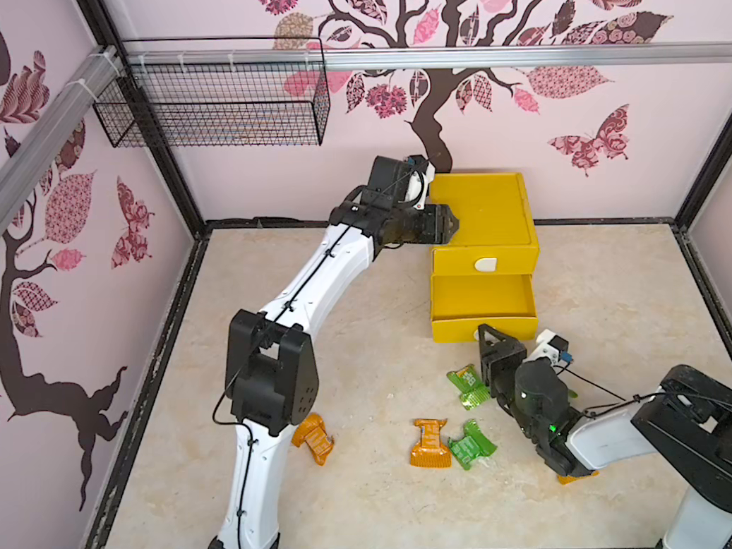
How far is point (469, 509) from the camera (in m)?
0.829
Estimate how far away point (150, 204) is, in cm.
107.1
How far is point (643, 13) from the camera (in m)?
0.909
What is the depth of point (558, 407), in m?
0.702
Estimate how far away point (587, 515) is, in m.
0.821
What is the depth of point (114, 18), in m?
0.931
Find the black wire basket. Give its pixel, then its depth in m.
(139, 105), 0.997 m
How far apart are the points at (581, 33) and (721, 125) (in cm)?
38.5
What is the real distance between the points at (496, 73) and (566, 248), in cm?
42.5
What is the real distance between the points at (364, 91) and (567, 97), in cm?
41.4
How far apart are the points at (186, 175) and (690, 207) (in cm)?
118.1
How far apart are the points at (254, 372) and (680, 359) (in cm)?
81.7
